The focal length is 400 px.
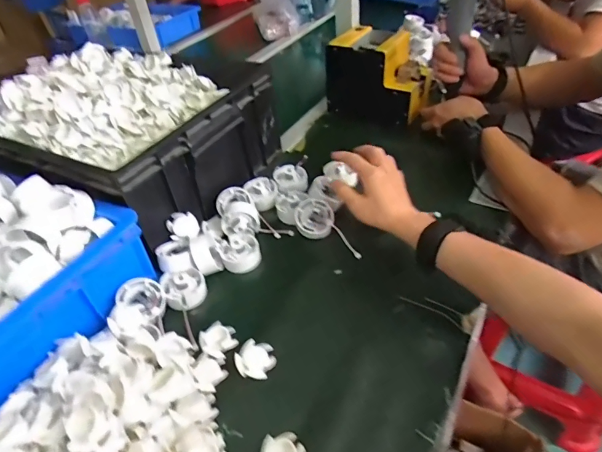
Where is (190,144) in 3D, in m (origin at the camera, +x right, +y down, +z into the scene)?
(-0.148, -0.110, 0.536)

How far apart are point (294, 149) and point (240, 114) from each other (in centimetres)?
19.5

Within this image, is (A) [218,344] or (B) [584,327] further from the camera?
(A) [218,344]

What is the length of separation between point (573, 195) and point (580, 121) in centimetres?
88.0

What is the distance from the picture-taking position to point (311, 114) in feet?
2.83

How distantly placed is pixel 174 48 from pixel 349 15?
650 mm

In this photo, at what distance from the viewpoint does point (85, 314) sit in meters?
0.46

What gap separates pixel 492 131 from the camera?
600 millimetres

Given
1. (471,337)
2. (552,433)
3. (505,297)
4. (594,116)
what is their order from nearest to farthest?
(505,297) < (471,337) < (552,433) < (594,116)

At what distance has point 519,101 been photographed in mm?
717

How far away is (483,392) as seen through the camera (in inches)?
37.33

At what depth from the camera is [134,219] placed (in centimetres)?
47.7

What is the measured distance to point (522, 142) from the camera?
0.69 m

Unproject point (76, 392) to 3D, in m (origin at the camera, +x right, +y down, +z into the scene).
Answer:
(-0.206, 0.153, 0.368)

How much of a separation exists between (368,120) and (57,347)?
64.1 centimetres

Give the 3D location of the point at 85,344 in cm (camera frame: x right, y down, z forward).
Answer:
(-22.8, 12.5, 42.4)

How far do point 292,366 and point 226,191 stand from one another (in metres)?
0.28

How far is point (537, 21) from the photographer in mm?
1053

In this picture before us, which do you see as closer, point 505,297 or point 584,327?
point 584,327

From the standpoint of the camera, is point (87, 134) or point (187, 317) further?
point (87, 134)

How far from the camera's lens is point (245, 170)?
2.236 feet

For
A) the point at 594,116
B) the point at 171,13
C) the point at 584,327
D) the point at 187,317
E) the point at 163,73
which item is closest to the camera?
the point at 584,327

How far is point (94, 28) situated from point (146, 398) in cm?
119.3
